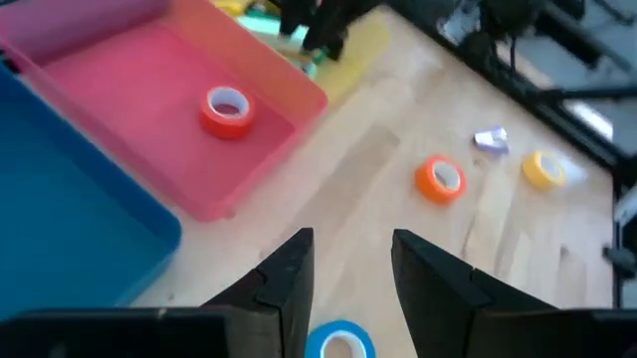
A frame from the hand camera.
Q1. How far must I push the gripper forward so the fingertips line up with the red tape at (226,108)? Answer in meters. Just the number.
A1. 0.290

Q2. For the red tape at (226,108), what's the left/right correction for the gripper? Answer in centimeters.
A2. left 12.3

